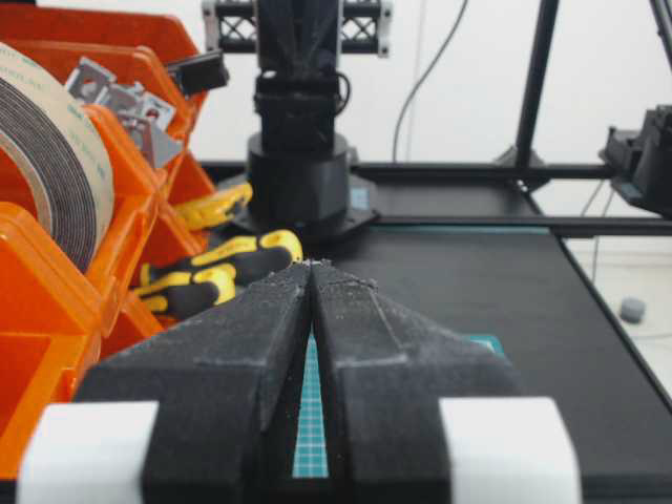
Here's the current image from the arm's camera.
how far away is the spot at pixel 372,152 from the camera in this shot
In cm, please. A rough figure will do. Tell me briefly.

Looking through the camera, the spot at pixel 372,152 is about 213 centimetres away.

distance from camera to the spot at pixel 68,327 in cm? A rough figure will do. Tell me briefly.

The spot at pixel 68,327 lies at roughly 22 centimetres from the camera.

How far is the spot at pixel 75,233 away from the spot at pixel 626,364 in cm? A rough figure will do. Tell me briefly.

The spot at pixel 75,233 and the spot at pixel 626,364 are 51 centimetres apart.

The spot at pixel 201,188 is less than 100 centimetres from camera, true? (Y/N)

Y

